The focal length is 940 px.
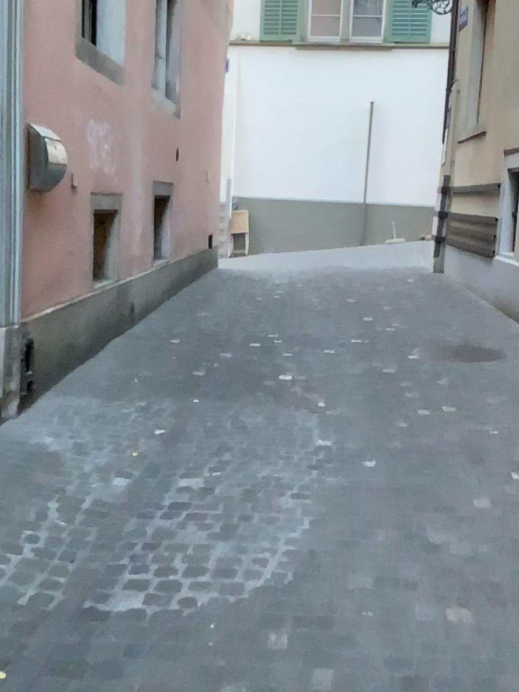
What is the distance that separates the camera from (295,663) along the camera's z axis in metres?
2.64

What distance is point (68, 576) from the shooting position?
10.3 ft

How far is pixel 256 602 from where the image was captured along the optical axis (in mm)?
2995

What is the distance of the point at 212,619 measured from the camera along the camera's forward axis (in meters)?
2.88

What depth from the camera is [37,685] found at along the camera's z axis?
2518 mm

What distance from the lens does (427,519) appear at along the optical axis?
12.1ft

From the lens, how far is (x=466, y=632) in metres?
2.81

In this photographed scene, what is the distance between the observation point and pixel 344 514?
374 centimetres
